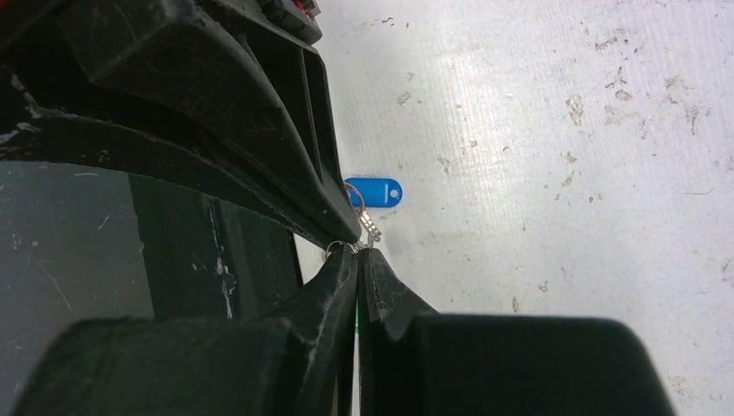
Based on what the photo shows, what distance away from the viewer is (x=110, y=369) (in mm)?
31

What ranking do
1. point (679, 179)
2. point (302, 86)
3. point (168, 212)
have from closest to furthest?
point (302, 86)
point (679, 179)
point (168, 212)

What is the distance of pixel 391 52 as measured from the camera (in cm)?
28.9

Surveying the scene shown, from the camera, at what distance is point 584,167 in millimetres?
267

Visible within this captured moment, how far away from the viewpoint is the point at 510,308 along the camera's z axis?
275 mm

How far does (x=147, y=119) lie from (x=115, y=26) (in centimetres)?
3.0

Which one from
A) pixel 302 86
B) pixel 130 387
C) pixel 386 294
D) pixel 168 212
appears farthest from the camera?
pixel 168 212

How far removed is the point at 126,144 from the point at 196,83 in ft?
0.09

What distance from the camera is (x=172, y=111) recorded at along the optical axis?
9.6cm

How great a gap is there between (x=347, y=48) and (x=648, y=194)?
0.801 ft

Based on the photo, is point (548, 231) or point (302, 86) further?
point (548, 231)

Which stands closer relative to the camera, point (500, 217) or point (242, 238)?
point (500, 217)

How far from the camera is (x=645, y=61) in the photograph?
0.26 m

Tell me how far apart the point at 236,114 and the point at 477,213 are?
220mm

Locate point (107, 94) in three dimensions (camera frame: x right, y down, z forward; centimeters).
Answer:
(-5.6, -2.5, 8.2)

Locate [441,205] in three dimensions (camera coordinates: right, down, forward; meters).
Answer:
(0.058, -0.001, 0.283)

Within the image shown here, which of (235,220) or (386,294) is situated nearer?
(386,294)

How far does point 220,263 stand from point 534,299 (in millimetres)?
247

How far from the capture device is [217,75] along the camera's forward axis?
3.13 inches

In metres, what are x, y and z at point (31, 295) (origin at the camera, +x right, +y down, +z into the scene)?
(-0.309, 0.081, 0.344)

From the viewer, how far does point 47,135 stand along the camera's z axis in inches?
2.94

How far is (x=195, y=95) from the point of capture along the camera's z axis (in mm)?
82

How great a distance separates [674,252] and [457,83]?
19.3 centimetres
